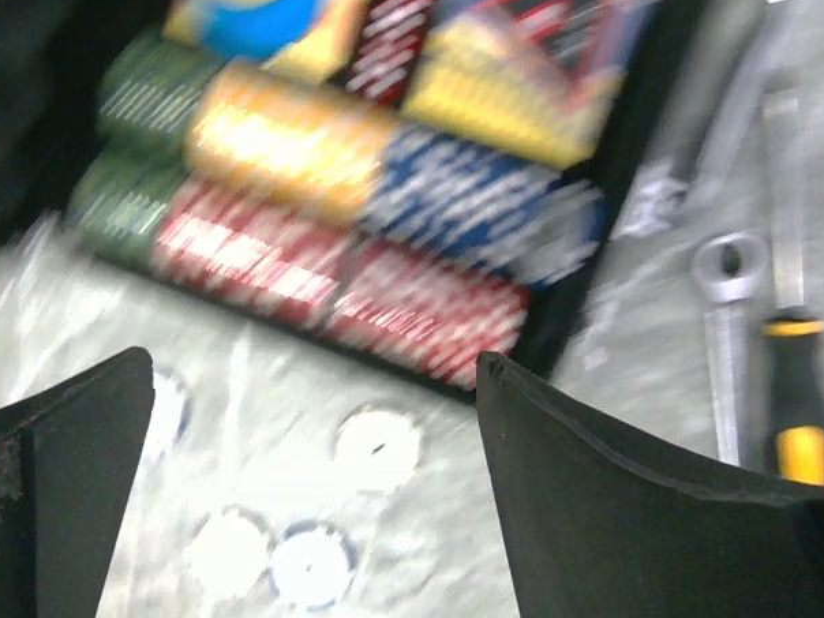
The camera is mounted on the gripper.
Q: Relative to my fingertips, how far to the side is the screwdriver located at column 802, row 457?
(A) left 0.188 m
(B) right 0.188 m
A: (B) right 0.188 m
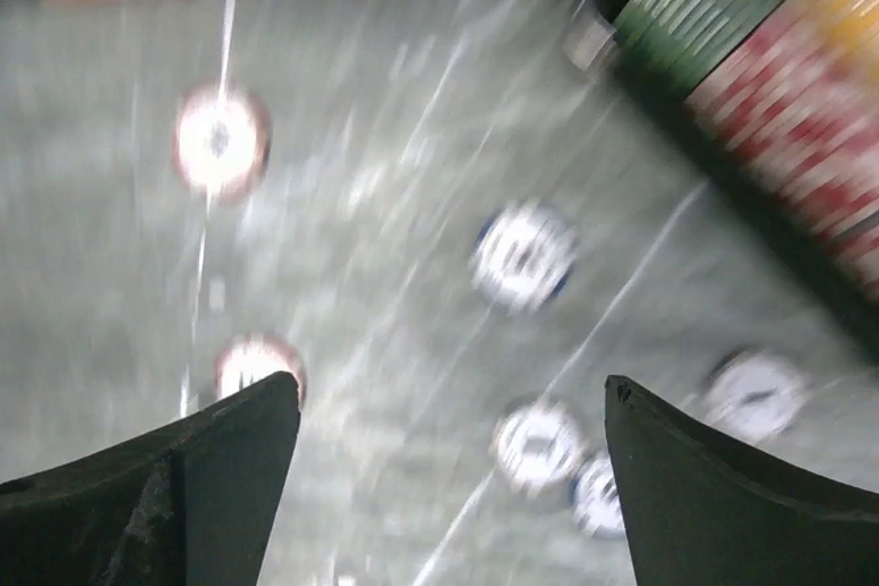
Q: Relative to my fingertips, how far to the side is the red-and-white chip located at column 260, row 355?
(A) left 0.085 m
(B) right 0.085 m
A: (A) left 0.085 m
